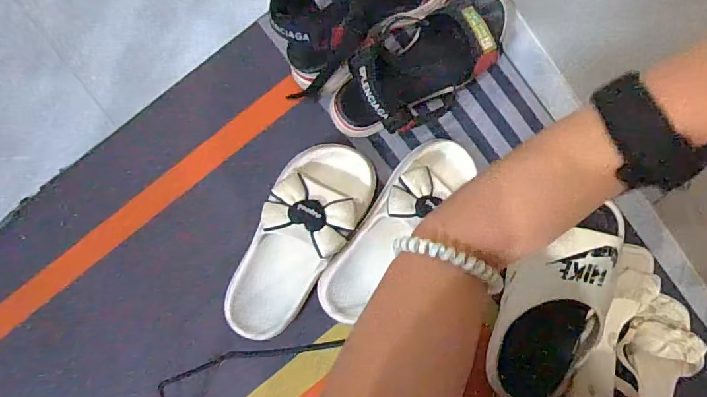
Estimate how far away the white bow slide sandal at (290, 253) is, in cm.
48.9
